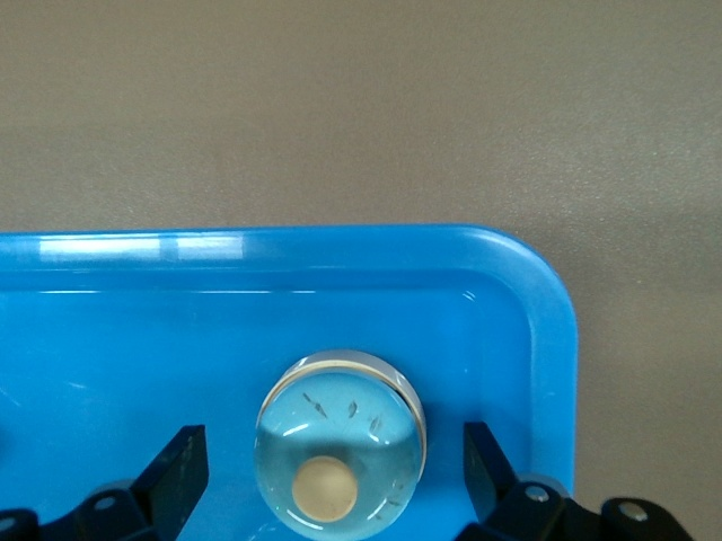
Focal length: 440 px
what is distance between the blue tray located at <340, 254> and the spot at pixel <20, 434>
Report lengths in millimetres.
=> 170mm
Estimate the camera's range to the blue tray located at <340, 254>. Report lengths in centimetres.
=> 13.5cm
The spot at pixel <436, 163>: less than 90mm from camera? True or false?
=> False
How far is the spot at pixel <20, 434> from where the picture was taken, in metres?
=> 0.189m
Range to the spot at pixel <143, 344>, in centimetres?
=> 17.8cm
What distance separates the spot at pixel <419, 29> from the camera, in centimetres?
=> 15.7cm
